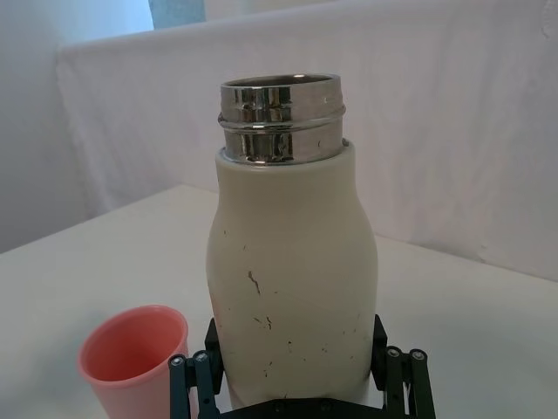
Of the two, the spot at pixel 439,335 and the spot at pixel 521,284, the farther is the spot at pixel 521,284.
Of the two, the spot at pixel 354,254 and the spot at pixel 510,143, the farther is the spot at pixel 510,143.
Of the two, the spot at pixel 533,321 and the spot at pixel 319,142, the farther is the spot at pixel 533,321.
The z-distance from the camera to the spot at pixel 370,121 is 42.9 cm.
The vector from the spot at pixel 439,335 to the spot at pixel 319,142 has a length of 28.7 cm.
